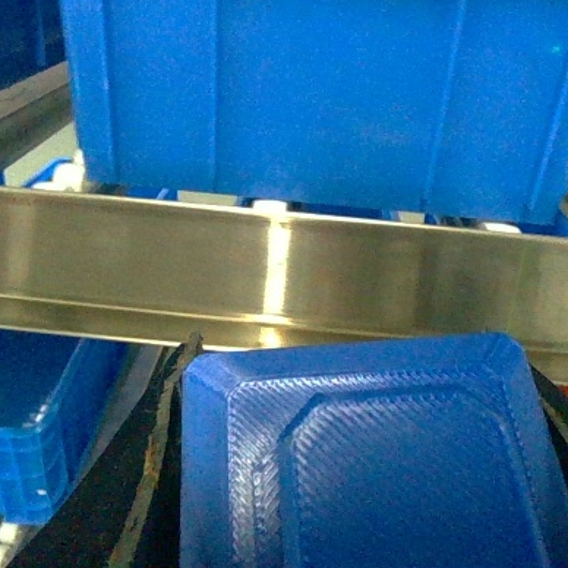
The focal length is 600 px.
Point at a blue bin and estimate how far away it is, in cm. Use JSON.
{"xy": [382, 454], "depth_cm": 6.5}
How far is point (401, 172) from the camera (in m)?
0.369
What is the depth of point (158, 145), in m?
0.372
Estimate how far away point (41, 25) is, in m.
0.599
